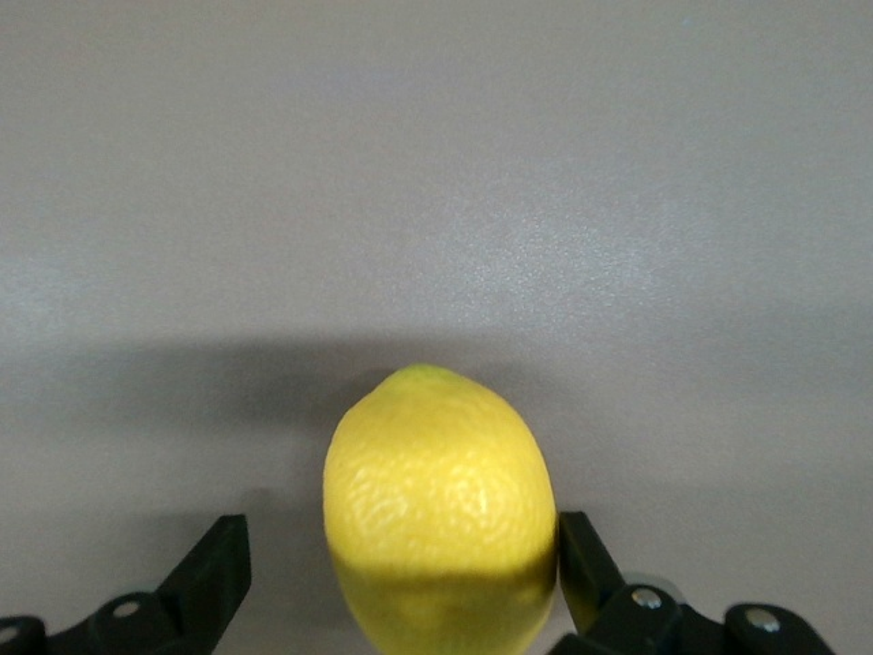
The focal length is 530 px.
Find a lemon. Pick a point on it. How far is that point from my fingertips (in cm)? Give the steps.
Where the fingertips would meet: pixel (405, 521), depth ≈ 16.4 cm
Lemon: pixel (441, 515), depth ≈ 12.0 cm
Forward = object depth - fingertip depth = 12.0 - 16.4 = -4.4 cm
Right of the fingertips ≈ 1.1 cm
Down from the fingertips ≈ -1.8 cm
Straight-line distance = √(forward² + right² + down²) = √((-4.4)² + 1.1² + (-1.8)²) = 4.9 cm
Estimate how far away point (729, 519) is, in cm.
17.7
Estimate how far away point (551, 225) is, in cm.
17.5
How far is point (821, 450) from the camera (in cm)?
17.5
